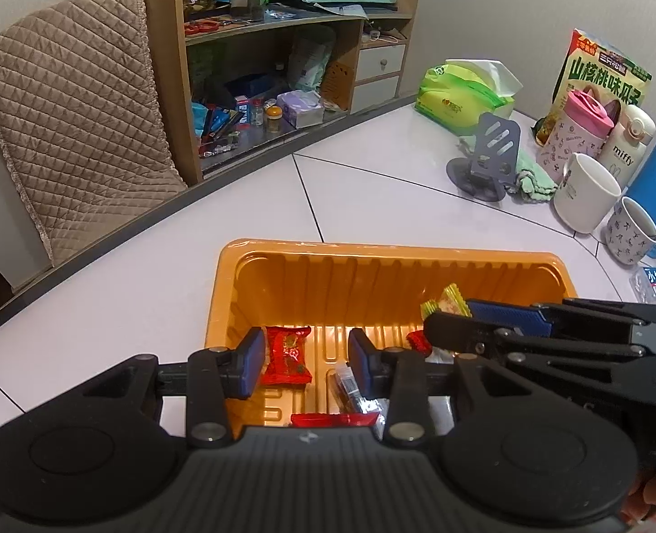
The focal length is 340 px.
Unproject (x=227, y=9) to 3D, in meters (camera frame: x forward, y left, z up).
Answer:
(0.688, 0.263, 0.696)

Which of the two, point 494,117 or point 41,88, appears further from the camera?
point 41,88

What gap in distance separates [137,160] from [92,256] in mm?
634

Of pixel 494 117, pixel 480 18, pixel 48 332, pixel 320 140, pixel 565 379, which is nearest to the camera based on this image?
pixel 565 379

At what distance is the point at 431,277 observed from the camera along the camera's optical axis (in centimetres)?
23.5

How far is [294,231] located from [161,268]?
0.13 m

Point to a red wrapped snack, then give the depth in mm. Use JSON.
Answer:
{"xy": [287, 360], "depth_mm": 227}

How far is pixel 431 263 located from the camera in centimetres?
22.7

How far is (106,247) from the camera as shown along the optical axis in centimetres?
27.6

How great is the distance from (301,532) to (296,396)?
0.19 m

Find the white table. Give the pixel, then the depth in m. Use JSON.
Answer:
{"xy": [136, 292], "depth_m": 0.254}

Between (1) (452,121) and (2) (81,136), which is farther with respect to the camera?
(2) (81,136)

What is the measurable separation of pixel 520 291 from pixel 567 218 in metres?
0.22

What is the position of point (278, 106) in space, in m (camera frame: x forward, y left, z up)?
(0.987, 0.154, 0.510)

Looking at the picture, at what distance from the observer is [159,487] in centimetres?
4.2

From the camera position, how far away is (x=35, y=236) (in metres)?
0.85

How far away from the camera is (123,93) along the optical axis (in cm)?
62.6

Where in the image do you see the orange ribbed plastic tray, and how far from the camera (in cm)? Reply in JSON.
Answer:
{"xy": [389, 256], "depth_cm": 22.2}

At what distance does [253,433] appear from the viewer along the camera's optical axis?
0.06m

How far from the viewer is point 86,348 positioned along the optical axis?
0.22 meters
